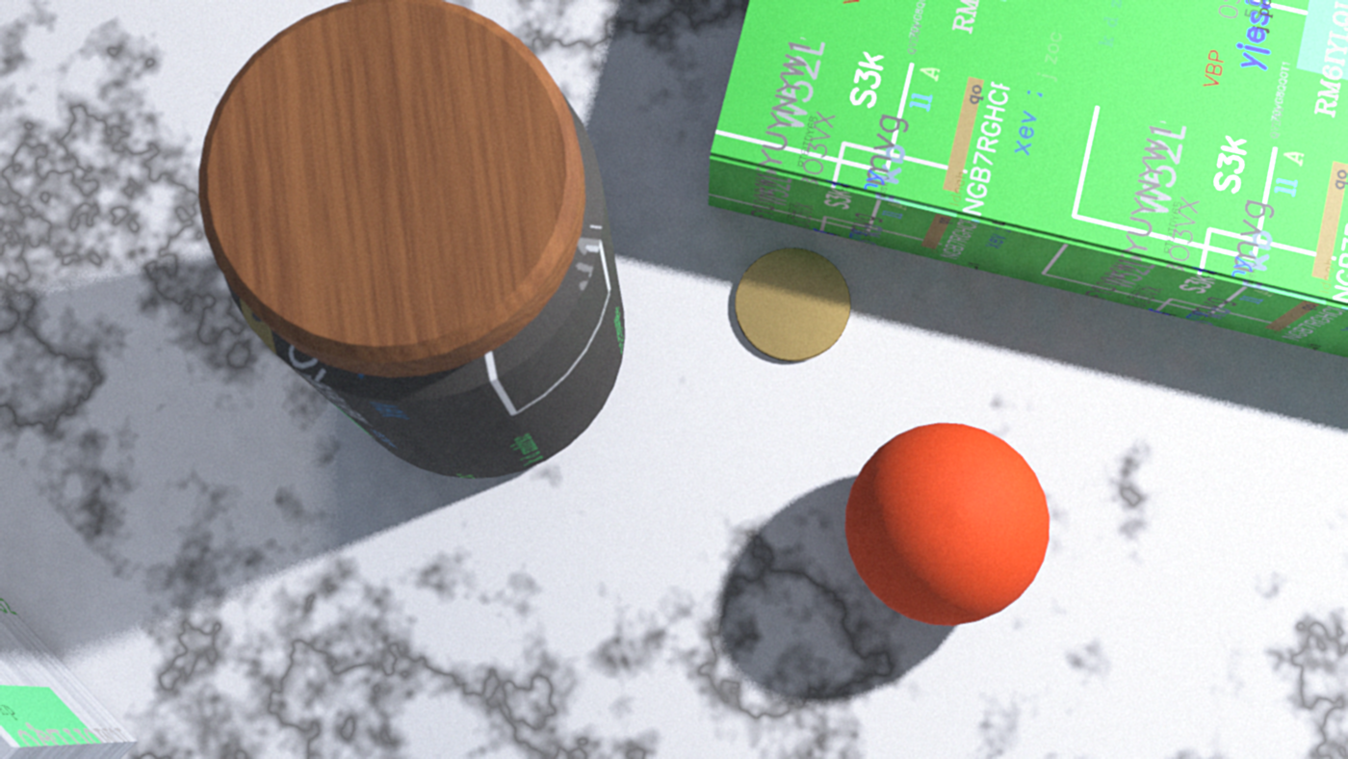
* **real distance point 1222,742 to the ball at pixel 947,524 (cm):** 8.2
* **point 884,74 z-depth (cm):** 34.4
* **deeper object, point 287,280 vs the coin at pixel 792,304:** coin at pixel 792,304
* **closer to viewer the jar at pixel 419,232 vs point 1222,742:** jar at pixel 419,232
* **the jar at pixel 419,232 / the coin at pixel 792,304 distance (cm):** 13.0
* **spatial distance point 1326,289 to point 456,76 (cm):** 17.8
* **lens-to-ball at pixel 947,524 distance (cm):** 32.1
